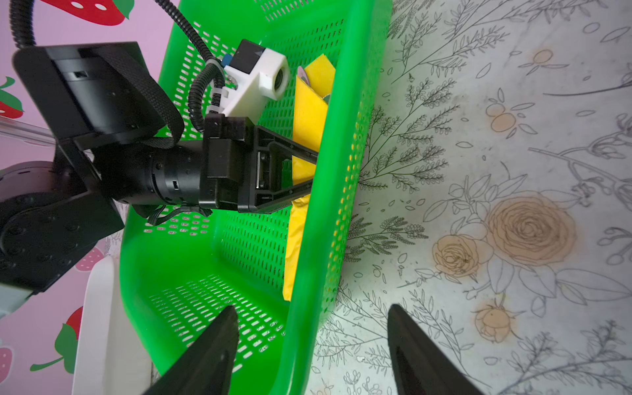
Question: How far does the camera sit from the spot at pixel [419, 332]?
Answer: Around 0.076 m.

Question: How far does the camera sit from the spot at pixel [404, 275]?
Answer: Around 0.166 m.

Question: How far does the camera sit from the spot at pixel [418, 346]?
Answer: Around 0.069 m.

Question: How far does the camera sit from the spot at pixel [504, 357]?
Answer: Around 0.128 m.

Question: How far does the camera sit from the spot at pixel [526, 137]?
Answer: Around 0.138 m.

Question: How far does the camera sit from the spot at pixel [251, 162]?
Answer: Around 0.175 m.

